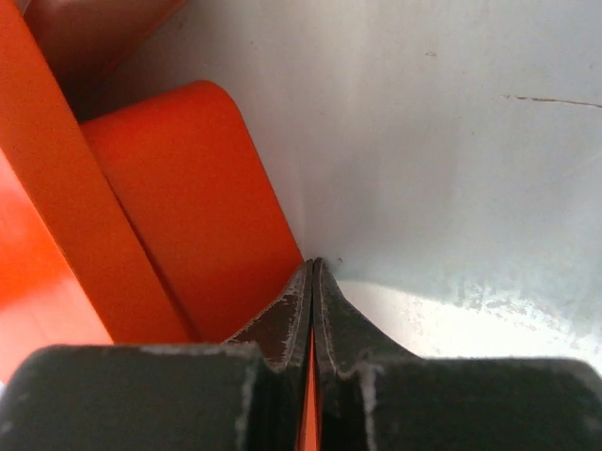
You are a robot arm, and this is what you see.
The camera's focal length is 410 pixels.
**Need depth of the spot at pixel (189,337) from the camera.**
Roughly 12.2 cm

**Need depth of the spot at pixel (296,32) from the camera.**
Roughly 10.2 cm

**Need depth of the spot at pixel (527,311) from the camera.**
Roughly 10.5 cm

